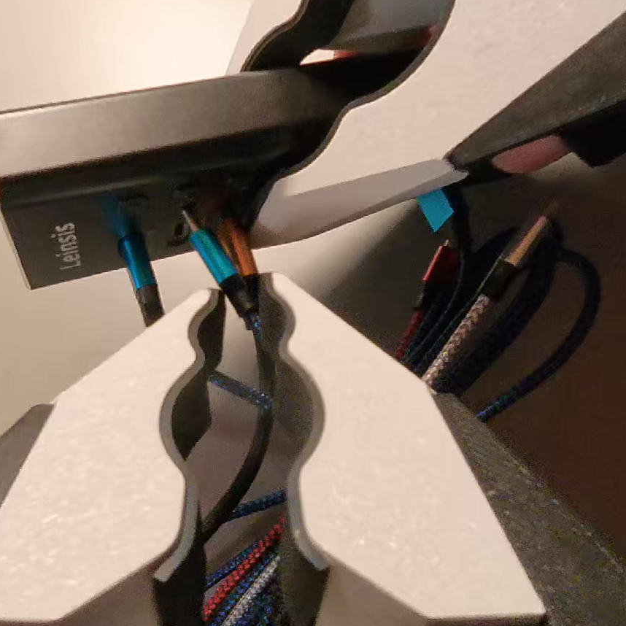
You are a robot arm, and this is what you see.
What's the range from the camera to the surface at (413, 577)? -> 2.7 inches
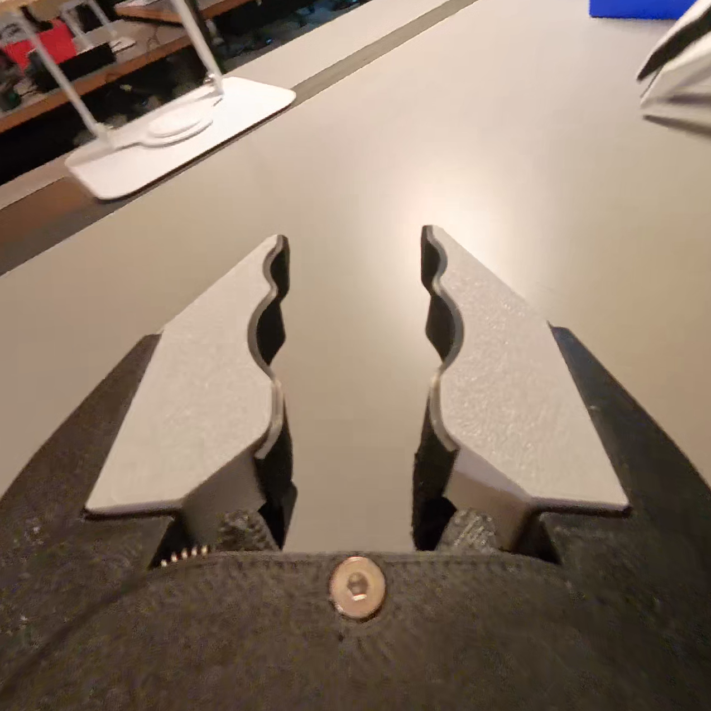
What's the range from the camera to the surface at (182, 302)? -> 11.3 inches
